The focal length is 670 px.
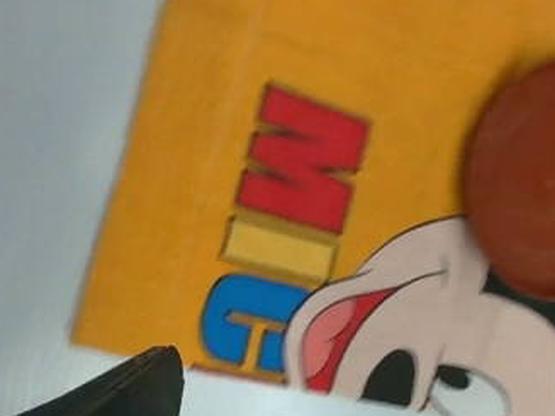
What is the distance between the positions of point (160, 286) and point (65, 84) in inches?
4.73

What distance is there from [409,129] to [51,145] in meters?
0.215

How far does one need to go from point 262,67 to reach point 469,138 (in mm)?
151

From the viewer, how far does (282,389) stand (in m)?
0.423

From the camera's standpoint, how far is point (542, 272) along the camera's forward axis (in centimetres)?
47.2

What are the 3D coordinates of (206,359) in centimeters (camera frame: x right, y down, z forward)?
(-4.3, 9.2, 40.6)

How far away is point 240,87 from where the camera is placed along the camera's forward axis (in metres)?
0.401

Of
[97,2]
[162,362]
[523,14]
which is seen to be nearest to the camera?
[162,362]

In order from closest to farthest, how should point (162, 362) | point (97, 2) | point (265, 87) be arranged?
point (162, 362) → point (97, 2) → point (265, 87)

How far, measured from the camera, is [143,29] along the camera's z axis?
1.263ft

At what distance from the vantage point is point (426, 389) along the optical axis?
0.454 metres

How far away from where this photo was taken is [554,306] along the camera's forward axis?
1.586 ft

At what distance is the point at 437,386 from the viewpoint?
45.6 cm

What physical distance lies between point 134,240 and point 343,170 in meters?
0.134

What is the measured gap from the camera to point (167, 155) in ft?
1.284

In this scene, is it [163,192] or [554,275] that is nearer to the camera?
[163,192]

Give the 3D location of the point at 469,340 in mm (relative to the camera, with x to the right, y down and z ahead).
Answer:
(139, 96, 462)

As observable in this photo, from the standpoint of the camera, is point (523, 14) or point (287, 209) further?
point (523, 14)

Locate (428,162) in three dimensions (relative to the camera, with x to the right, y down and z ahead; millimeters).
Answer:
(102, -31, 441)

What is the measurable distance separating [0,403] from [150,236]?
0.122m

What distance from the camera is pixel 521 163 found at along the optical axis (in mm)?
463

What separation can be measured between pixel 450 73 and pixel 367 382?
0.706 ft
